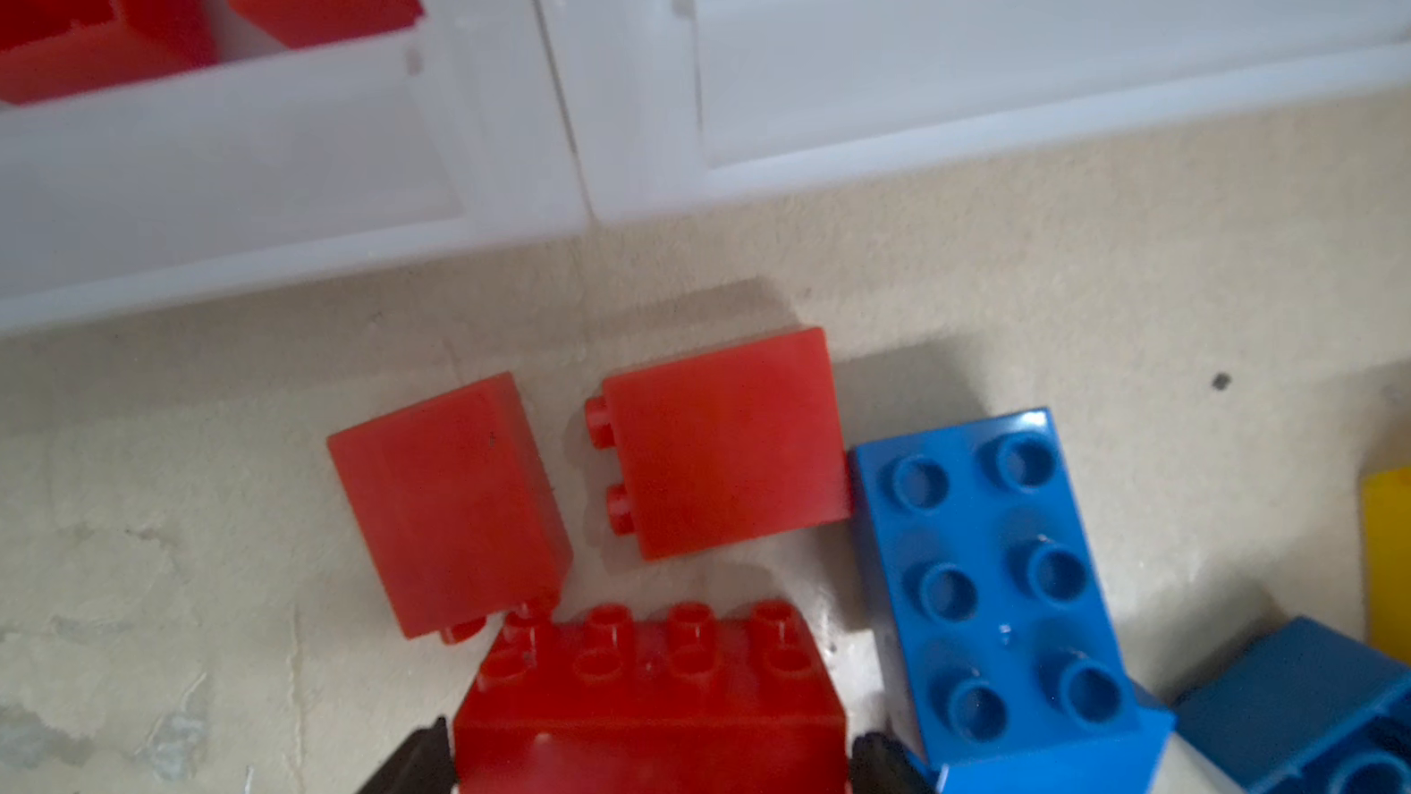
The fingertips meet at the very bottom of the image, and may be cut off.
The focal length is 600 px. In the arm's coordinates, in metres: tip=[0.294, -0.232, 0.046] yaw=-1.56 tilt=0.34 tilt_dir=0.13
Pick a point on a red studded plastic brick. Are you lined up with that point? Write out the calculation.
Red studded plastic brick: pixel (678, 721)
Going straight down, the gripper lands at: (649, 767)
Error right in the picture ≈ 0.004 m
Error up in the picture ≈ 0.008 m
Picture right, in the arm's axes = (cos(yaw), sin(yaw)) = (cos(-1.56), sin(-1.56)) = (0.011, -1.000)
Picture up, in the arm's axes = (-sin(yaw), cos(yaw)) = (1.000, 0.011)
Move = error right × picture right + error up × picture up = 0.004 × (0.011, -1.000) + 0.008 × (1.000, 0.011) = (0.008, -0.004) m
Goal = tip + move = (0.294, -0.232) + (0.008, -0.004) = (0.302, -0.236) m
Distance to move = √(0.008² + (-0.004)²) = 0.009 m
Lined up (within 0.02 m)? 0.009 < 0.02, so yes
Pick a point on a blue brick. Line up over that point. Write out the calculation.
Blue brick: pixel (1000, 657)
Going straight down, the gripper lands at: (649, 767)
Error right in the picture ≈ 0.054 m
Error up in the picture ≈ 0.017 m
Picture right, in the arm's axes = (cos(yaw), sin(yaw)) = (cos(-1.56), sin(-1.56)) = (0.011, -1.000)
Picture up, in the arm's axes = (-sin(yaw), cos(yaw)) = (1.000, 0.011)
Move = error right × picture right + error up × picture up = 0.054 × (0.011, -1.000) + 0.017 × (1.000, 0.011) = (0.018, -0.054) m
Goal = tip + move = (0.294, -0.232) + (0.018, -0.054) = (0.312, -0.286) m
Distance to move = √(0.018² + (-0.054)²) = 0.057 m
Lined up to begin with (within 0.02 m)? 0.057 ≥ 0.02, so no
